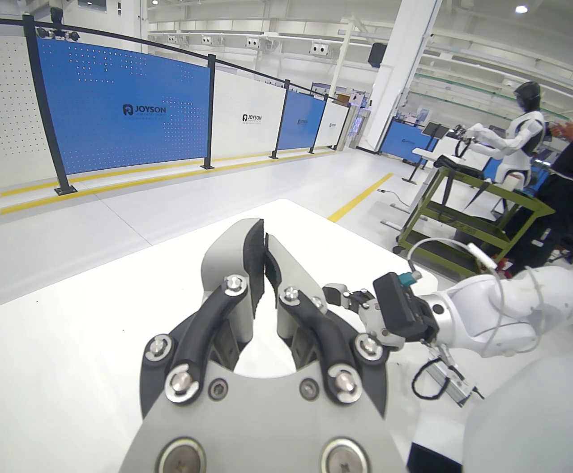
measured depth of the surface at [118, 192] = 1.75 m
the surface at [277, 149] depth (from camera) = 3.80 m
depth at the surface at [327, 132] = 4.61 m
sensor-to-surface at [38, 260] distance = 1.07 m
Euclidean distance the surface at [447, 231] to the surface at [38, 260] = 3.70 m
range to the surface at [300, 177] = 3.04 m
